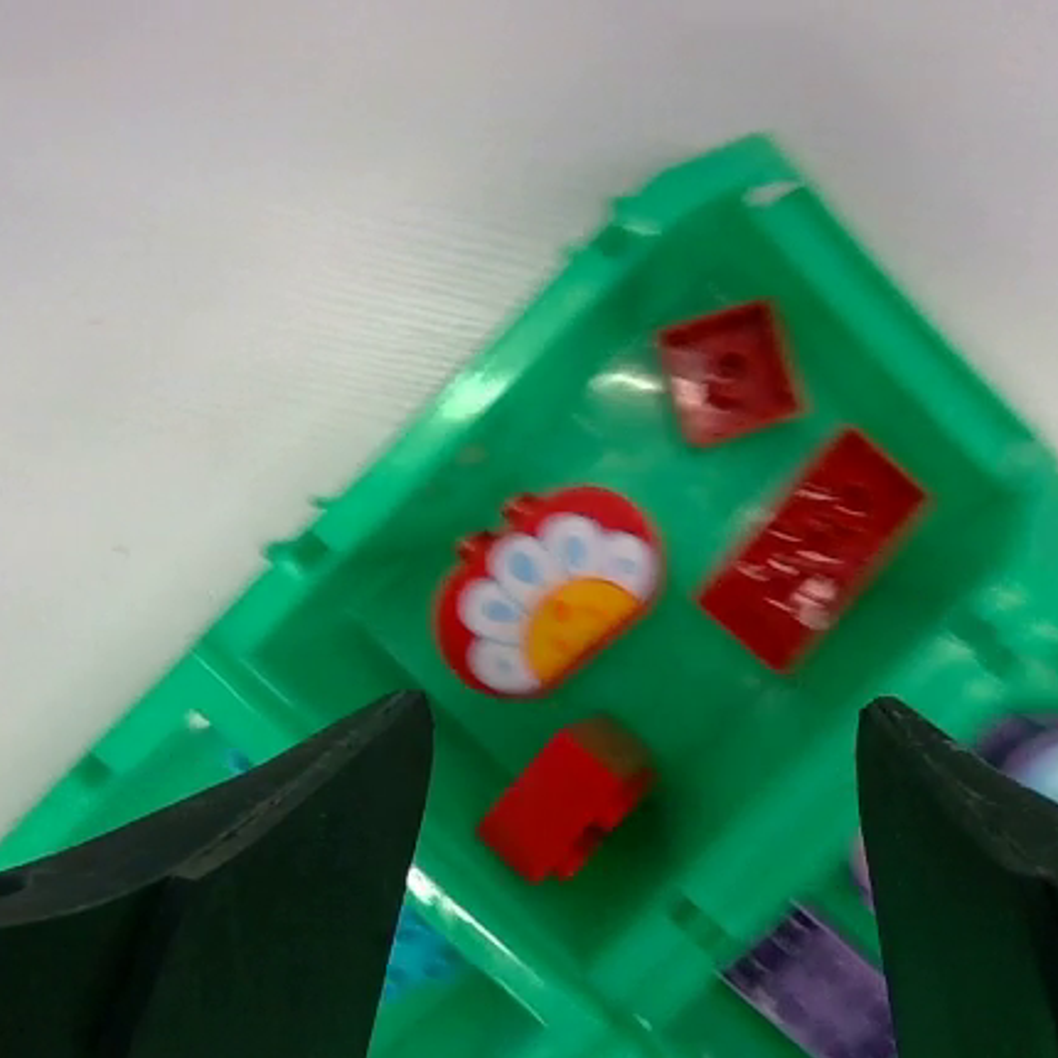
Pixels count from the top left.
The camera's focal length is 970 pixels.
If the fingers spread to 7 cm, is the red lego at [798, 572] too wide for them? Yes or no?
no

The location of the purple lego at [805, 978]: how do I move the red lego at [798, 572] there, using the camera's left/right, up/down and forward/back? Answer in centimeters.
0.5 to the right, then 11.4 down, then 1.7 forward

